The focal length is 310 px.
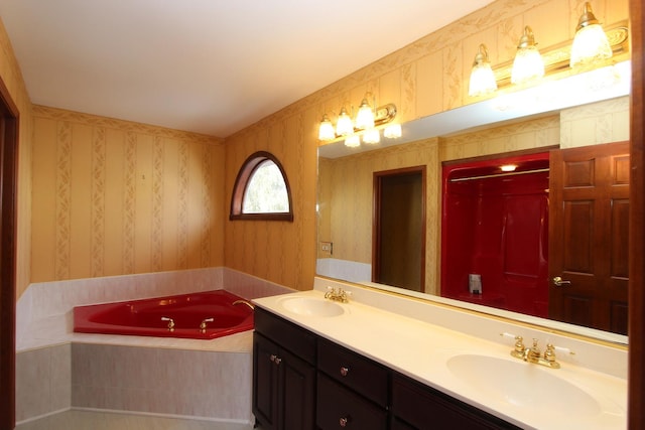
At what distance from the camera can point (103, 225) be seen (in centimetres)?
304

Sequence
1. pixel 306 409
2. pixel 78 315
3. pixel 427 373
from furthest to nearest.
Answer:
1. pixel 78 315
2. pixel 306 409
3. pixel 427 373

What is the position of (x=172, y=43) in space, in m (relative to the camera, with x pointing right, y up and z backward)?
(-0.84, 0.96, -1.75)

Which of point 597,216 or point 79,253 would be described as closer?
point 597,216

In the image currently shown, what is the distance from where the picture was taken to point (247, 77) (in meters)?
2.15

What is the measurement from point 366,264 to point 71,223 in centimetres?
277

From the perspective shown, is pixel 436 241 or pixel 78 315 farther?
pixel 78 315

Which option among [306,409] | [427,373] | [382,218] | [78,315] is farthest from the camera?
[78,315]

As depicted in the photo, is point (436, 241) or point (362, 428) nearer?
point (362, 428)

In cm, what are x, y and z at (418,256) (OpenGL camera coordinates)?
(52, -23, -170)

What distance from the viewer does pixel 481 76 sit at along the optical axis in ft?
4.35

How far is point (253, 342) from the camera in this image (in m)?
2.04

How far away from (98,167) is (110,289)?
3.90 feet

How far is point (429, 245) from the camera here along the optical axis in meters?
1.65

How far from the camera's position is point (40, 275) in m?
2.74

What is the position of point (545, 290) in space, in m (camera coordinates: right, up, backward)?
(0.89, -0.30, -1.24)

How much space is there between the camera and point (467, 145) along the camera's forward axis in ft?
4.94

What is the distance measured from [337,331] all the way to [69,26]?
2.04 metres

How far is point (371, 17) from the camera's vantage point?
1514 mm

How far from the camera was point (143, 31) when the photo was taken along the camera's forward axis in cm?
164

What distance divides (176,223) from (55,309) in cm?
126

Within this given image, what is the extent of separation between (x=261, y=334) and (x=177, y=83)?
1.85 meters

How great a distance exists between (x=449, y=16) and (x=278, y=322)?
1.80m
